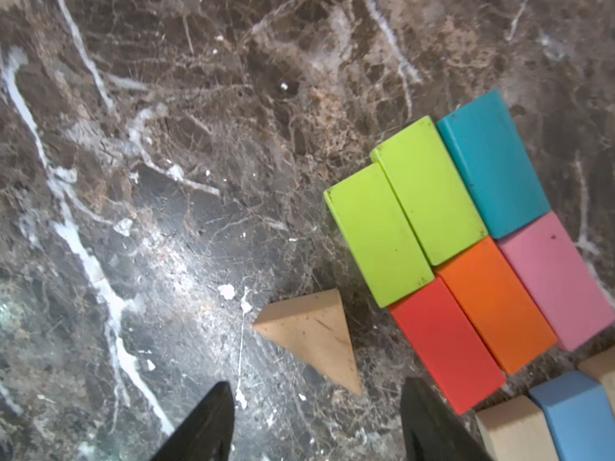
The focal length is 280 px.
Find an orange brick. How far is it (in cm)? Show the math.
Location: (481, 280)
Opposite edges: (462, 253), (534, 358)
Size in the image = √((534 − 462)² + (358 − 253)²) = 127 px
Real size ≈ 6.1 cm
Distance = focal length × real size / size in the image = 280 × 6.1 / 127 = 13.4 cm
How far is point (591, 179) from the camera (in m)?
0.15
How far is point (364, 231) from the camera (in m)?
0.14
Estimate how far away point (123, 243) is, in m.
0.15
